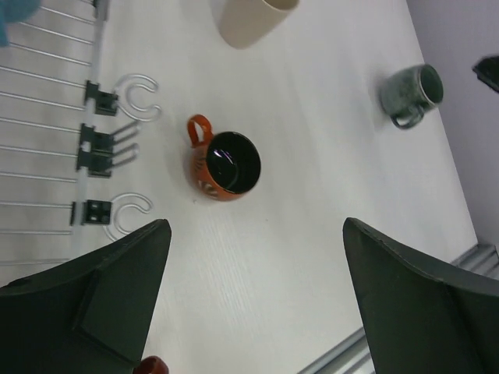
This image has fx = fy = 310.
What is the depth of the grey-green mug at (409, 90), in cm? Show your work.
Actual span ≈ 9.5 cm
Edge pixels: (398, 72), (424, 115)
Apparent span = sqrt((424 - 398)^2 + (115 - 72)^2) = 50 px
Depth = focal length * actual span / apparent span = 310 * 9.5 / 50 = 58.9 cm
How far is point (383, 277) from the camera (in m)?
0.10
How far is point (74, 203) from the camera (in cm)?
24.6
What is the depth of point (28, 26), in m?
0.32
